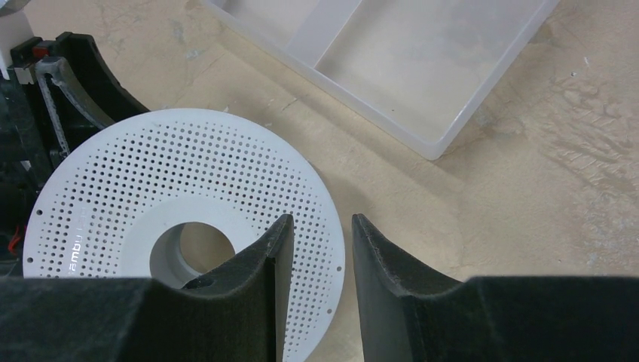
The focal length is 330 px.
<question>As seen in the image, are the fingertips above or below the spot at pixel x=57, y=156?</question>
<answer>below</answer>
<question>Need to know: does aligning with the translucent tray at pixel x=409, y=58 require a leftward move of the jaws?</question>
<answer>no</answer>
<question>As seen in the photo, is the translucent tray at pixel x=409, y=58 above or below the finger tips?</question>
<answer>above</answer>
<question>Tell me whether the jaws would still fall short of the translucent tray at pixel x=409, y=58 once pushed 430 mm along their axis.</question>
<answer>no</answer>
